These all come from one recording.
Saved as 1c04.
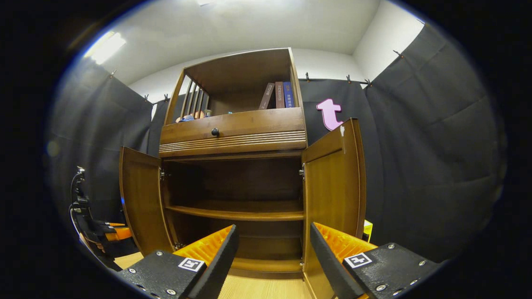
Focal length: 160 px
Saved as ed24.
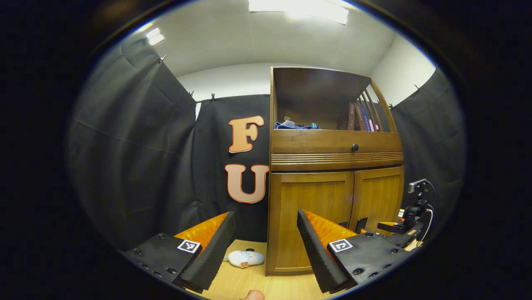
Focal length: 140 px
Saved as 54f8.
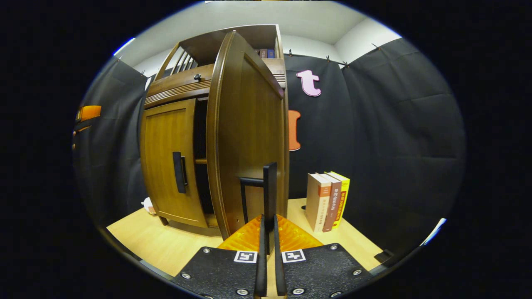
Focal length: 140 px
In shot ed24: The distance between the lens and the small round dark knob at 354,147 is 36.9cm.
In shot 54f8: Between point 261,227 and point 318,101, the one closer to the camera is point 261,227.
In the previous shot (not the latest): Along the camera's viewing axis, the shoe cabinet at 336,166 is 37.3cm out.
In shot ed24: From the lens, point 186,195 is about 75.9cm away.
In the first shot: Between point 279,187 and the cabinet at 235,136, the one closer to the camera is the cabinet at 235,136.
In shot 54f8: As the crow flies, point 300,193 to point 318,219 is 35.3cm.
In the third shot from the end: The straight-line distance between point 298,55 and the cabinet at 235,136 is 200.1cm.
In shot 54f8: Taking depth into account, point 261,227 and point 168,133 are 38.1cm apart.
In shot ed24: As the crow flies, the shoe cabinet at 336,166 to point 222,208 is 88.6cm.
